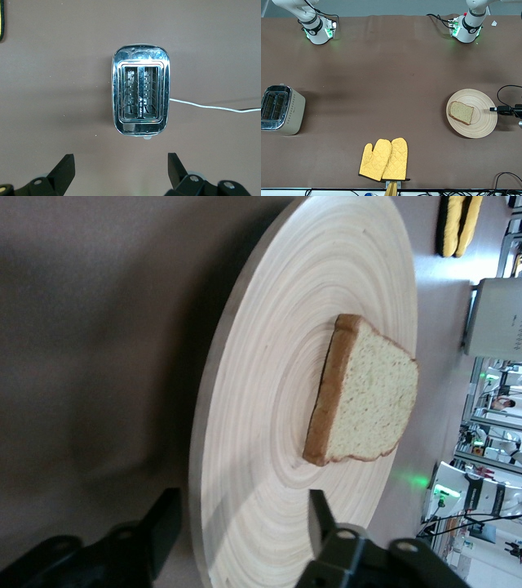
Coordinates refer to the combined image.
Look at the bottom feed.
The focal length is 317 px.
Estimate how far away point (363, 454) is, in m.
0.28
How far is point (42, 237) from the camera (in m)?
0.10
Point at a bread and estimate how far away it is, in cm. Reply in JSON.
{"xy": [367, 400], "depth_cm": 26.0}
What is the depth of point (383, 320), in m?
0.29
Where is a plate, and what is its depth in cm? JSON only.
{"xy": [270, 409], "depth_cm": 19.5}
